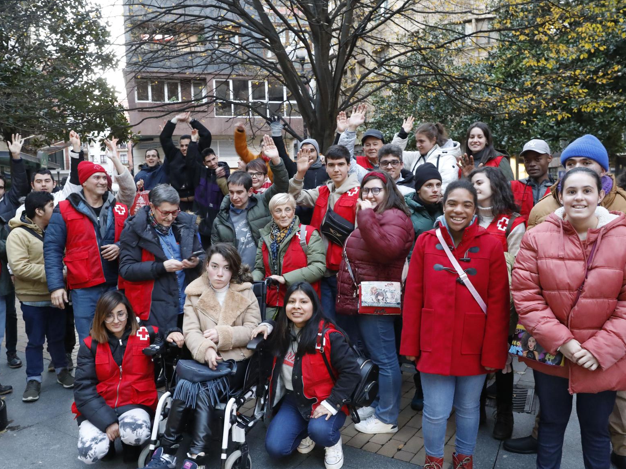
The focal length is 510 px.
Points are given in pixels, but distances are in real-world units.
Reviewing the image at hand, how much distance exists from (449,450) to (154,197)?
2.90 m

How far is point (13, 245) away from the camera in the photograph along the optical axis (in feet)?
15.2

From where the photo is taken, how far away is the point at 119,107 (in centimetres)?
838

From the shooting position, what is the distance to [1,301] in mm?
4657

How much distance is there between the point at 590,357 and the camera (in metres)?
2.59

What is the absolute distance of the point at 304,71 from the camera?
1204 centimetres

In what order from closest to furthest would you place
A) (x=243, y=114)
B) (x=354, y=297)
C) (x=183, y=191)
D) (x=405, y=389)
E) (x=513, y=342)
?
(x=513, y=342), (x=354, y=297), (x=405, y=389), (x=183, y=191), (x=243, y=114)

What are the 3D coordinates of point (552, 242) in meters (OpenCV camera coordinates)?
(1.26, 0.04, 2.75)

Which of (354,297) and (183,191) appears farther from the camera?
(183,191)

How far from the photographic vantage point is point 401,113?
56.5ft

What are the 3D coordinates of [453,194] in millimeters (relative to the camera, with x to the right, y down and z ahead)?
(840, -243, 3112)

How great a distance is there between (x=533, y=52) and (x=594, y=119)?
3.92 m

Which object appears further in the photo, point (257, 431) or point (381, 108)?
point (381, 108)

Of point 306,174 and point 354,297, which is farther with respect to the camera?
point 306,174

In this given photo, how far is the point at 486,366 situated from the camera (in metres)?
3.02

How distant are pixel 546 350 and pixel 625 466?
42.6 inches

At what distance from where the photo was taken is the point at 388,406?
12.7ft

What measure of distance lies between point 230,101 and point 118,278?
439cm

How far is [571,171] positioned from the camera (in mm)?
2768

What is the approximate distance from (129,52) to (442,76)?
16.5 feet

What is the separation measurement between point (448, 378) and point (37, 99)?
687 centimetres

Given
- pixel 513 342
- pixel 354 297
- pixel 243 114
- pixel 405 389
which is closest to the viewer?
pixel 513 342

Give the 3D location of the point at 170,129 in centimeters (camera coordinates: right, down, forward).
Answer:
(-161, -119, 578)
